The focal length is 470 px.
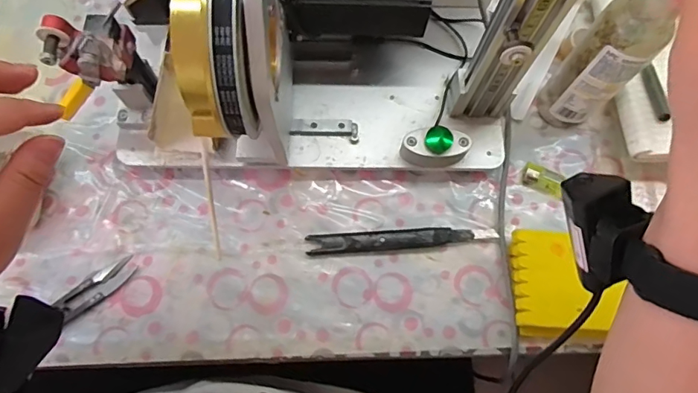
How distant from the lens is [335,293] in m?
0.41

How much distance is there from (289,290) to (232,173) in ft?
0.40

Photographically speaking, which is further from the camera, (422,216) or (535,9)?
(422,216)

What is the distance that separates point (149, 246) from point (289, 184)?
5.28 inches

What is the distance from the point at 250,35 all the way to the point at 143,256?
240 mm

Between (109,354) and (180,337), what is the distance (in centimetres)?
5.7

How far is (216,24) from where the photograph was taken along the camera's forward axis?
0.834 feet

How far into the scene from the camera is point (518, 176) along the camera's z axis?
451 mm

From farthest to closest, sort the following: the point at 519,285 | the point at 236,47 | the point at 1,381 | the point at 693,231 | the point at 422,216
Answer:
the point at 422,216 > the point at 519,285 > the point at 1,381 > the point at 236,47 > the point at 693,231

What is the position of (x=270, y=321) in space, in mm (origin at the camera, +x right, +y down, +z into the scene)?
(-66, 106, 399)

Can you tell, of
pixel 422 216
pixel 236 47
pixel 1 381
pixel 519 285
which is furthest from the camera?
pixel 422 216

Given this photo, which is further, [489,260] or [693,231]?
[489,260]

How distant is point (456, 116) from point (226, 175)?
22.2 cm

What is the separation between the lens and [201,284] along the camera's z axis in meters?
0.41

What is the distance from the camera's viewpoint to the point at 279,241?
418 mm

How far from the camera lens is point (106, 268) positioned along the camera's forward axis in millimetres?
405

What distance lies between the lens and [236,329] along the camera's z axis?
1.296ft

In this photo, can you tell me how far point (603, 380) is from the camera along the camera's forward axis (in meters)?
0.29

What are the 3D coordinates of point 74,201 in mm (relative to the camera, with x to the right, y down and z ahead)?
(-246, 4, 425)

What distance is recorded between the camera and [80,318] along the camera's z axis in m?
0.39

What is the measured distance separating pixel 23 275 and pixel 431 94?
1.293 feet

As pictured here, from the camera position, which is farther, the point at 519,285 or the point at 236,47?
the point at 519,285

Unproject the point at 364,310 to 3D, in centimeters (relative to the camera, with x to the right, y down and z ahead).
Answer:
(1.3, 9.8, 40.5)
